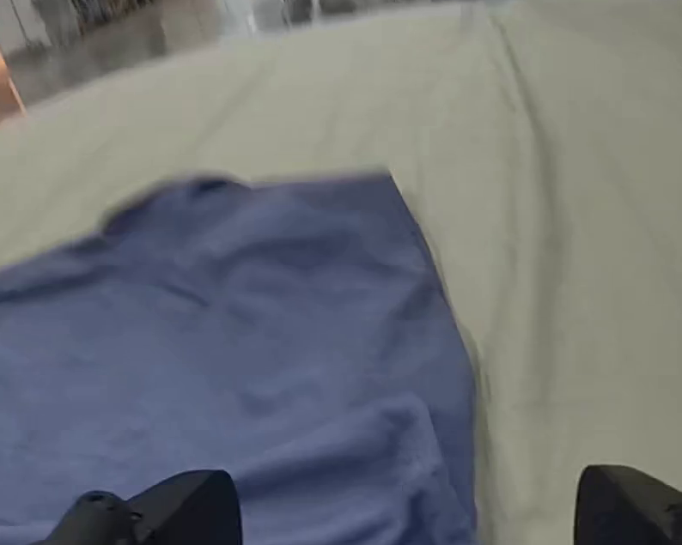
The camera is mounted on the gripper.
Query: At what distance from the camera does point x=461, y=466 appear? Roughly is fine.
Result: Approximately 17 centimetres.
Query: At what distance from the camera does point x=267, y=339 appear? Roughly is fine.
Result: Approximately 24 centimetres.
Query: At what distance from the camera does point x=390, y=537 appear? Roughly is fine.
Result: Approximately 15 centimetres.
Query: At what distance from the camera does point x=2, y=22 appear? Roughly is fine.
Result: Approximately 537 centimetres.
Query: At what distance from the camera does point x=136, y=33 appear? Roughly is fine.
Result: Approximately 456 centimetres.
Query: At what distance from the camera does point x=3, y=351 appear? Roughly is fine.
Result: Approximately 29 centimetres.
